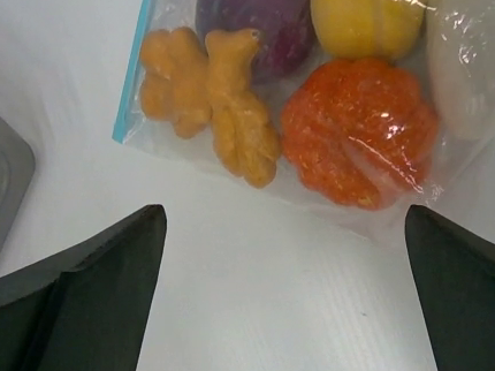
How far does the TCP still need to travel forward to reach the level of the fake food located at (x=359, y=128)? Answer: ~66 millimeters.
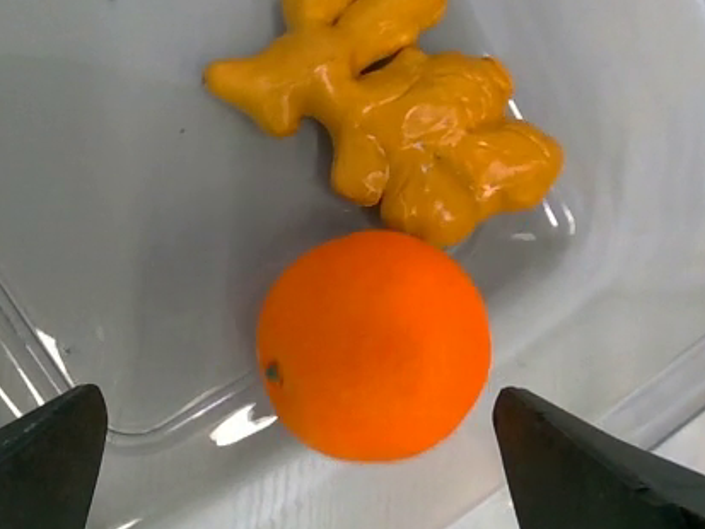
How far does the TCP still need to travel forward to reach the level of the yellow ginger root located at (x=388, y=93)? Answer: ~131 millimeters.
